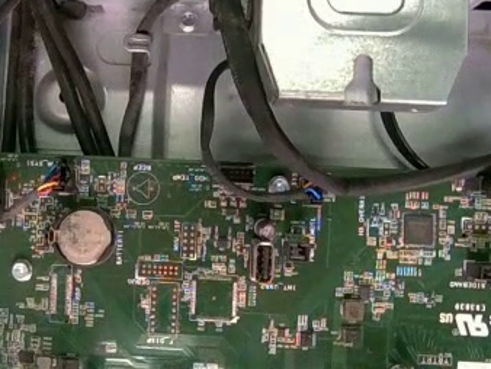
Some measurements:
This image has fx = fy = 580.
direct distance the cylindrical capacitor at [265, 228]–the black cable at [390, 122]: 6 cm
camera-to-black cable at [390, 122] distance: 22 cm
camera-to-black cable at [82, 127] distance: 23 cm
